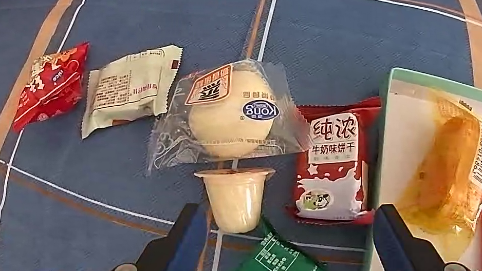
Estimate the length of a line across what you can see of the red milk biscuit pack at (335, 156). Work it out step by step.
Actual span ≈ 7.7 cm
Edges: (330, 221), (340, 106)
Span in pixels = √((340 - 330)² + (221 - 106)²) = 115 px
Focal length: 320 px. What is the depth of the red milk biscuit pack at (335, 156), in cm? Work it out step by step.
Depth = focal length · actual span / span in pixels = 320 · 7.7 / 115 = 21.4 cm
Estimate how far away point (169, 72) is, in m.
0.23
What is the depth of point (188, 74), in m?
0.23
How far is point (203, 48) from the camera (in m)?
0.25
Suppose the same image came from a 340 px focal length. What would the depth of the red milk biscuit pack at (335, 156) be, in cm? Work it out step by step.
Depth = focal length · actual span / span in pixels = 340 · 7.7 / 115 = 22.8 cm
